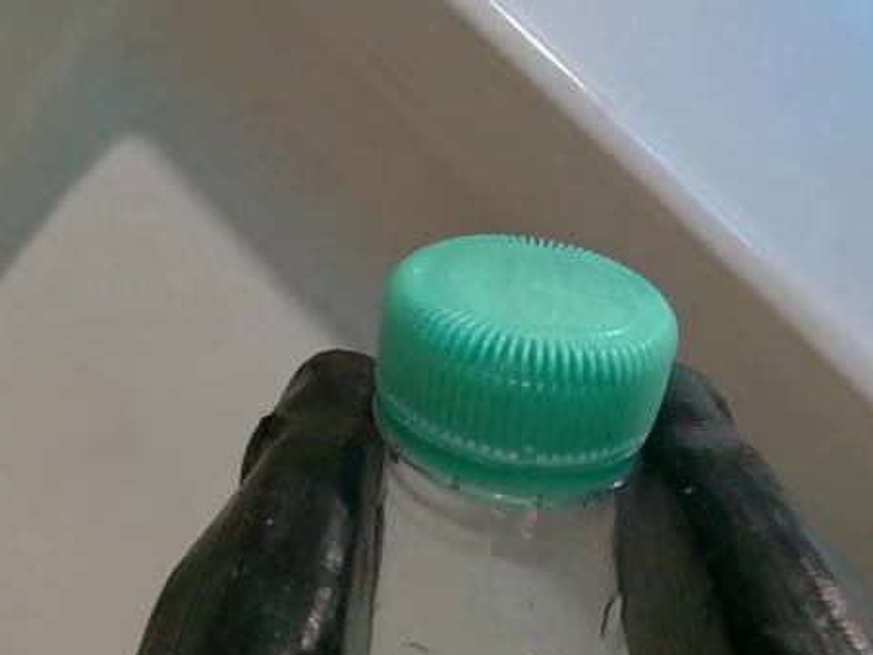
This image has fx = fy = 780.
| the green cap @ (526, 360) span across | 29 mm |
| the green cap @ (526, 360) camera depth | 70 mm |
